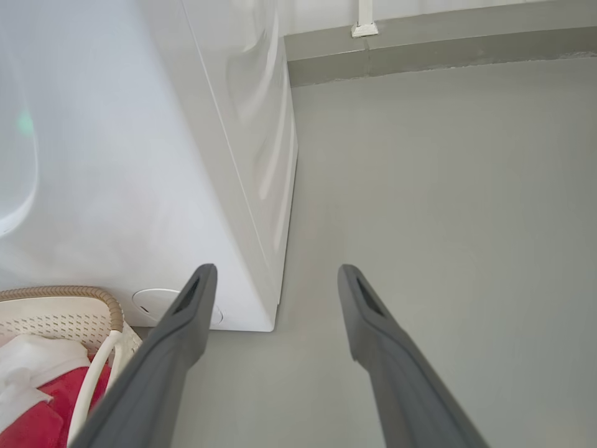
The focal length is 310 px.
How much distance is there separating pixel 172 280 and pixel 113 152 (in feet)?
0.527

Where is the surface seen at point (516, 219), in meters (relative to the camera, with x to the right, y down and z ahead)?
(0.355, -0.006, 0.533)

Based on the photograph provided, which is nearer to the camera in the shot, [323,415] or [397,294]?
[323,415]

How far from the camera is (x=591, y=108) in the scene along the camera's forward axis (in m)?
0.727

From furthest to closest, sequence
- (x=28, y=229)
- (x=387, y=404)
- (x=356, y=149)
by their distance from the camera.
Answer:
(x=356, y=149), (x=28, y=229), (x=387, y=404)

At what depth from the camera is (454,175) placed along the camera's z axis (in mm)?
623

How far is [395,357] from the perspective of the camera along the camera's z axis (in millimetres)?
71

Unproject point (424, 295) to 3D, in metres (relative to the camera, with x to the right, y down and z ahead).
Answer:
(0.180, 0.103, 0.453)

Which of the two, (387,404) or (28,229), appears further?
(28,229)

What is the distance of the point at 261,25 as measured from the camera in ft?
1.267

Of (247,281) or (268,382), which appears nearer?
(247,281)

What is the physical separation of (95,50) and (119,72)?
1.5 centimetres

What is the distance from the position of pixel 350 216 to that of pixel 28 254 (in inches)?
18.80

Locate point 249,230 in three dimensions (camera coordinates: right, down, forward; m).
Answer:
(-0.049, 0.007, 0.301)

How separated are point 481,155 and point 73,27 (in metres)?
0.696

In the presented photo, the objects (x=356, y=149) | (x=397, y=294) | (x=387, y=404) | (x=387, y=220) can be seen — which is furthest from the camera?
(x=356, y=149)

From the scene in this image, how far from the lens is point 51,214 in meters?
0.247

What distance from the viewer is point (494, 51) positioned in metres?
0.903

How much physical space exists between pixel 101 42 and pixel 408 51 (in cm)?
95.5

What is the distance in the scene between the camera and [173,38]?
16.6 centimetres

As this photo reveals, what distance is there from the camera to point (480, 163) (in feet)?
2.099

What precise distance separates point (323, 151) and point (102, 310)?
1.824 feet

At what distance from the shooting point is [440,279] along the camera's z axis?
0.468 metres
